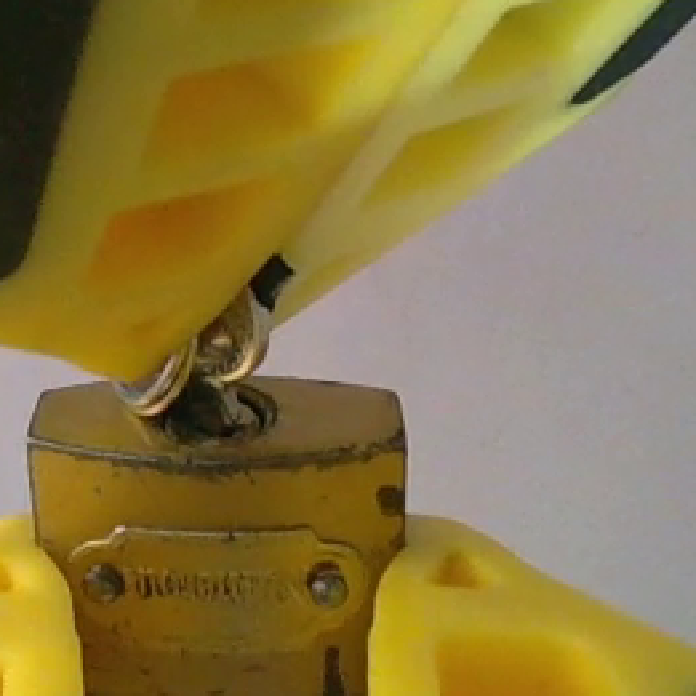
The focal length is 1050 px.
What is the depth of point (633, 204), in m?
0.206
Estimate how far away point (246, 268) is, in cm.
7.0
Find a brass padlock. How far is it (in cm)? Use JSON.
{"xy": [225, 558], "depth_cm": 7.9}
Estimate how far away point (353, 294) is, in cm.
25.3
